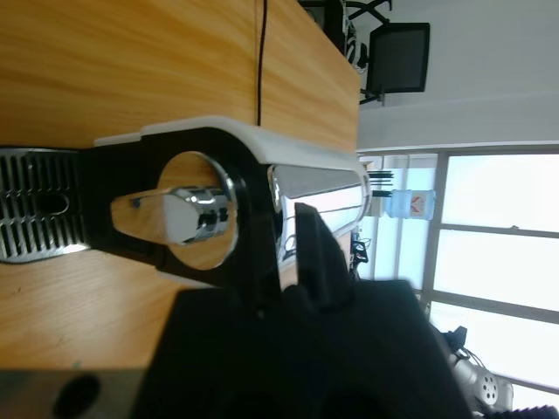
- Tell me the distance from the viewpoint to the spot at pixel (44, 115).
- I'd say 21.1 cm.
- Tell me the distance from the viewpoint to the spot at pixel (333, 122).
- I'd say 80.6 cm.
- Tell me the distance from the viewpoint to the spot at pixel (420, 260).
- I'd say 238.0 cm.
- Tell me the distance from the viewpoint to the spot at pixel (419, 102).
- I'd say 207.5 cm.
- Tell me the distance from the viewpoint to the spot at pixel (94, 316).
- I'd say 26.2 cm.
- Tell me the distance from the viewpoint to the spot at pixel (17, 188).
- I'd say 18.3 cm.
- How far from the camera would you say the spot at pixel (113, 346) is?
- Around 28.1 cm.
- Estimate the distance that separates the spot at pixel (17, 188) and the spot at pixel (44, 115).
- Estimated: 7.0 cm.
